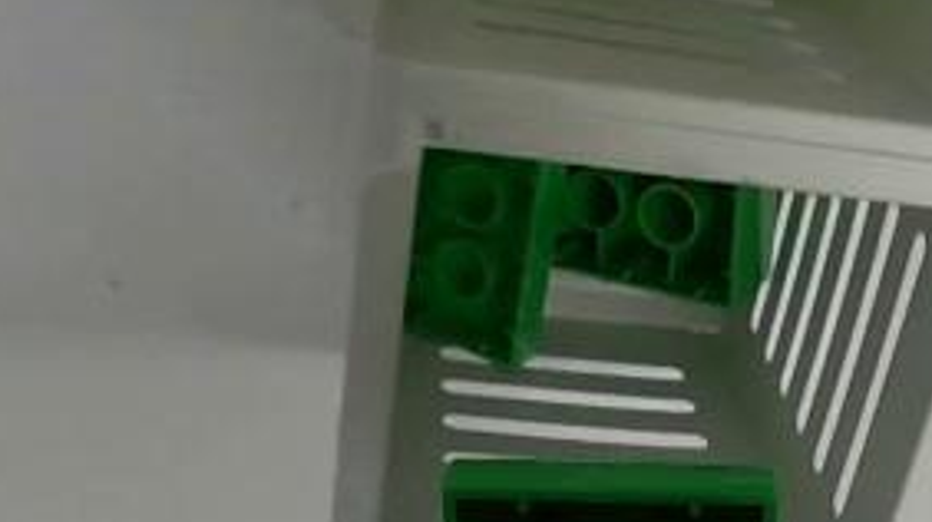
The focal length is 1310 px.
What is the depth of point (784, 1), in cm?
21.1
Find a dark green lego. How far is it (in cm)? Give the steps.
Position in the image: (669, 236)
Endpoints: (562, 222), (765, 251)
Span in pixels = sqrt((765 - 562)^2 + (251 - 222)^2) = 205 px
Physical span: about 4.0 cm
Depth = focal length * physical span / span in pixels = 1310 * 4.0 / 205 = 25.6 cm
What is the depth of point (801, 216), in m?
0.246
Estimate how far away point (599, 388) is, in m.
0.260
